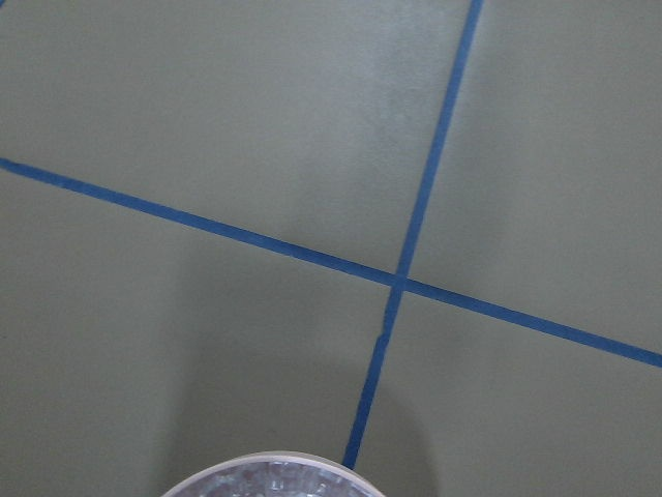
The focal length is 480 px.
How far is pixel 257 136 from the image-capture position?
0.404 meters

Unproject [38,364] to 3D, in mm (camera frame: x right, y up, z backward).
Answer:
(-232, -93, -377)

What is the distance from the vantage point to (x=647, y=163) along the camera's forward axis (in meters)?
0.401

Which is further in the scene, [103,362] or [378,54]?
[378,54]

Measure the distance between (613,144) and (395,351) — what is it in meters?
0.254

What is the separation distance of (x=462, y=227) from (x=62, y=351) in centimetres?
33.6

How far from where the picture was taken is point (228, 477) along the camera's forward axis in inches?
12.64

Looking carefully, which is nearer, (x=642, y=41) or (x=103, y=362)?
(x=103, y=362)

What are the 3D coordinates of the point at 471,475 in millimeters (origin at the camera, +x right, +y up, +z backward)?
(106, -175, -366)

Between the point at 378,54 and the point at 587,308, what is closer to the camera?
the point at 587,308

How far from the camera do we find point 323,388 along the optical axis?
37.5cm

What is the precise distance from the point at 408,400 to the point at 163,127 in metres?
0.300

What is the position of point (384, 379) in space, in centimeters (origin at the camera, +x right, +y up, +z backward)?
(4.1, -10.4, -37.6)

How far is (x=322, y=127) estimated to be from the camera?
0.405 meters

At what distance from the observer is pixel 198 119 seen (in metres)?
0.406

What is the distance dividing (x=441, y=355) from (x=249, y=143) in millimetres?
234

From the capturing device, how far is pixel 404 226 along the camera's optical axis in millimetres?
393

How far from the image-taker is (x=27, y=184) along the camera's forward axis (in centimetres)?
39.7

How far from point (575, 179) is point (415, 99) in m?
0.149

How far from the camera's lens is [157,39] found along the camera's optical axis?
416mm

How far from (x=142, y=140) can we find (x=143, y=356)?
0.179 meters
